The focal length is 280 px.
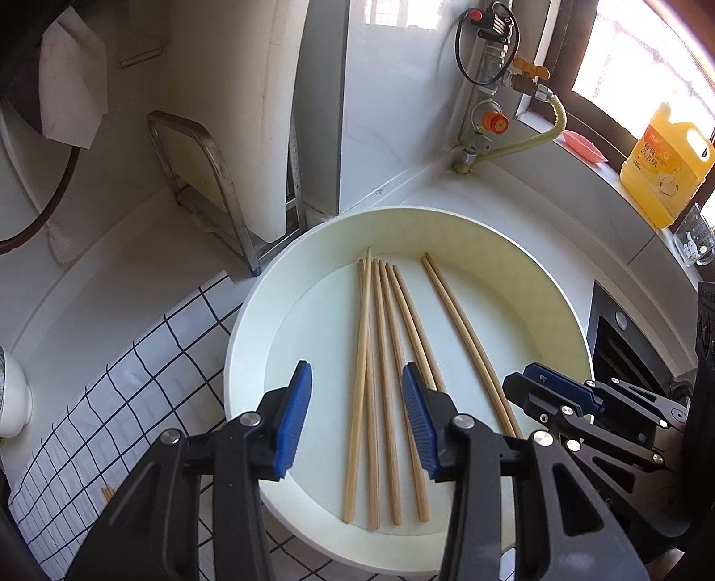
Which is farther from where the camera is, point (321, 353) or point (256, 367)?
point (321, 353)

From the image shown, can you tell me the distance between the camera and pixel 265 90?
0.123 metres

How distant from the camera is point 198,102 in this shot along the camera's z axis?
15.0 centimetres

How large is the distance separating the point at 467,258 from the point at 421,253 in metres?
0.048

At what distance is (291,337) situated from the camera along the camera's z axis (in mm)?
223

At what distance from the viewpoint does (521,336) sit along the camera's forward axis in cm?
23.9

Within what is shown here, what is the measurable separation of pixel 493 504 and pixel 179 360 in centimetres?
26.2

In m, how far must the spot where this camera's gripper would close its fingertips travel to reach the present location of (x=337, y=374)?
0.085

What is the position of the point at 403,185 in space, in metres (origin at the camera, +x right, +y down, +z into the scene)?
(0.061, -0.148, 0.329)

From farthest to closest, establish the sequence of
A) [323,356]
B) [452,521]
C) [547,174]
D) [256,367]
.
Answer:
[547,174], [323,356], [256,367], [452,521]

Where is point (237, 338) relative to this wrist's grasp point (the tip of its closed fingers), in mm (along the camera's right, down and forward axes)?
(-75, -10, 31)

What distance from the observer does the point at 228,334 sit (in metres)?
0.235

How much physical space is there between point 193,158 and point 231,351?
190mm

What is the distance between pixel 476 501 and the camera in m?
0.045

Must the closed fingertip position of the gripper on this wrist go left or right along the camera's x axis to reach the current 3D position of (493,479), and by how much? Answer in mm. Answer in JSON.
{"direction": "right", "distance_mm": 34}

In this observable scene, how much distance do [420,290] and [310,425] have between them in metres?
0.157

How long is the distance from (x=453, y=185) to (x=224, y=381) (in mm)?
419

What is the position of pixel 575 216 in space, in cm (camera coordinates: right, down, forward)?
(37.3, -14.2, 34.0)

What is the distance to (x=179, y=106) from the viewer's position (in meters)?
0.167

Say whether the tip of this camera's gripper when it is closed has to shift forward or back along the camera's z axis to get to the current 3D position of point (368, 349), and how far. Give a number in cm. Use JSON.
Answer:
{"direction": "forward", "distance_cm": 8.8}

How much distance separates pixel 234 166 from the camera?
0.554 feet

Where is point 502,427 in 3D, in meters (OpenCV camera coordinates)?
(0.124, 0.109, 0.191)

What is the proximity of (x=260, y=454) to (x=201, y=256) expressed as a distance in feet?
0.970

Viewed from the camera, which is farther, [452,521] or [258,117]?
[258,117]

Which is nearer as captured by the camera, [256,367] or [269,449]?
[269,449]

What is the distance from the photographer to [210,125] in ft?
0.501

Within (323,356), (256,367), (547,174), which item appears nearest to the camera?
(256,367)
